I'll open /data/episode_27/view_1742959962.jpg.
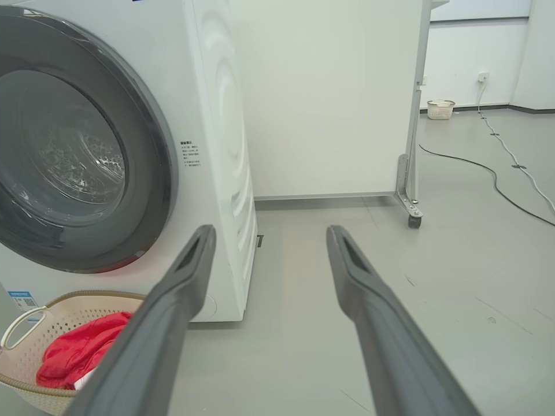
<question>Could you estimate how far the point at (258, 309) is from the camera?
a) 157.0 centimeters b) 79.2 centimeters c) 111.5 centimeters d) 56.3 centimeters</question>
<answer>b) 79.2 centimeters</answer>
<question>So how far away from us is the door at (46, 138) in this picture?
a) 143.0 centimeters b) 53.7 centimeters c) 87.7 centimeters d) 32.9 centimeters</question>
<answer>b) 53.7 centimeters</answer>
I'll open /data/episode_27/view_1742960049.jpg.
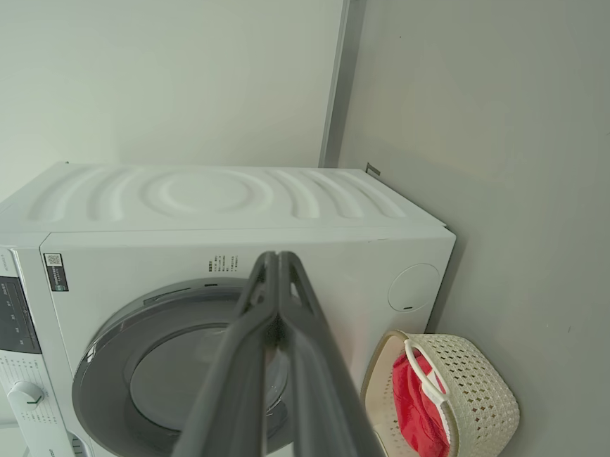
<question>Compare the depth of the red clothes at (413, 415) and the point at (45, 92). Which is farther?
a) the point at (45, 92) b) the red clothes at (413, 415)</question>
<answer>a) the point at (45, 92)</answer>
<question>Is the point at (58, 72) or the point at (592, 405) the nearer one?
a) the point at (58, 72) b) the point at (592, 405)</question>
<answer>b) the point at (592, 405)</answer>
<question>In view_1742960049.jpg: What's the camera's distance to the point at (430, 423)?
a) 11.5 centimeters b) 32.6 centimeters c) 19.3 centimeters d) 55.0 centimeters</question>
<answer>d) 55.0 centimeters</answer>
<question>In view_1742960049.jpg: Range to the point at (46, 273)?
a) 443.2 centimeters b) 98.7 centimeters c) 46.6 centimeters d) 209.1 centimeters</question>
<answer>c) 46.6 centimeters</answer>
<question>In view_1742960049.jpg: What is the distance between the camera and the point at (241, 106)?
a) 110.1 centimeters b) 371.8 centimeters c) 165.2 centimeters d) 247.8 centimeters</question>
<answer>a) 110.1 centimeters</answer>
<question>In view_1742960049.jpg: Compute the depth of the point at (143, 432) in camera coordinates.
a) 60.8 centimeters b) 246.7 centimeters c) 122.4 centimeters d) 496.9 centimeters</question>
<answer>a) 60.8 centimeters</answer>
